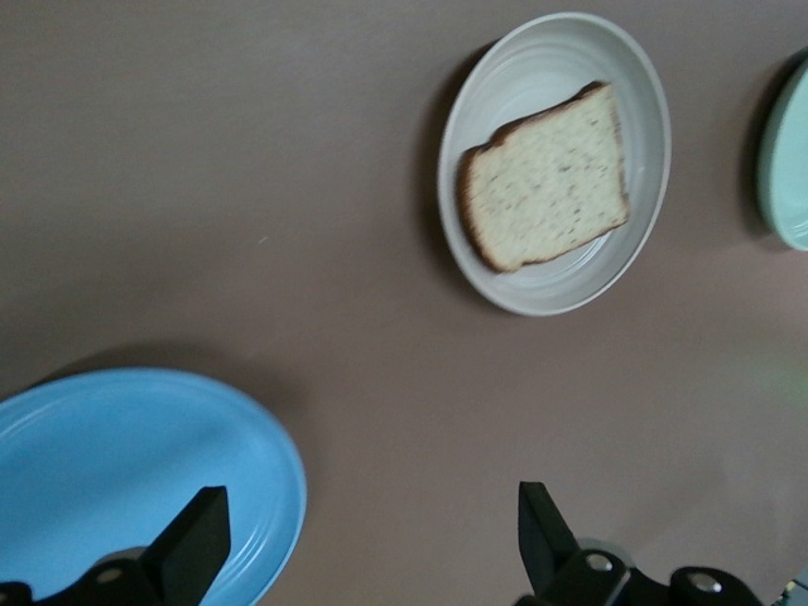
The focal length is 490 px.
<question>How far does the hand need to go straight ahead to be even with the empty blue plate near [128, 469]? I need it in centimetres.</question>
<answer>about 11.2 centimeters</answer>
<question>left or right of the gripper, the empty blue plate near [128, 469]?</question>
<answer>left</answer>
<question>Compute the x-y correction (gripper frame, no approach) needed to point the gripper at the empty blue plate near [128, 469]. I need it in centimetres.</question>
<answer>left by 15.2 centimeters, then down by 4.1 centimeters</answer>
